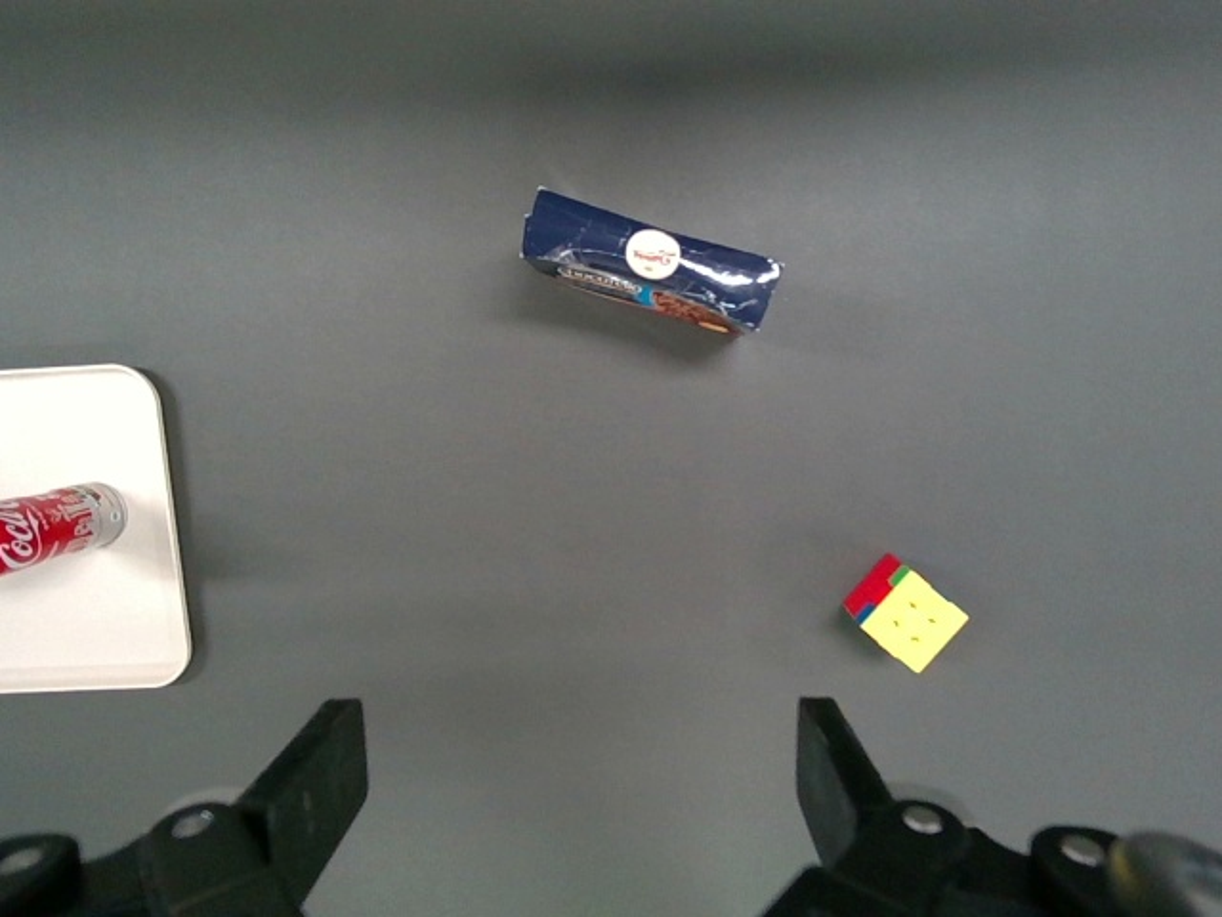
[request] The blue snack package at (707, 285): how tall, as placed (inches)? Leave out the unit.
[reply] 5.1
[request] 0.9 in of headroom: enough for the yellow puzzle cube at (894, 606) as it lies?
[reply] no
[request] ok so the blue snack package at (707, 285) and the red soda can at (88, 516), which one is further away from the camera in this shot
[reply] red soda can
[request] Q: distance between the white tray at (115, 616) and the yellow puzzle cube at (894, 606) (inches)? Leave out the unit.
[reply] 24.6
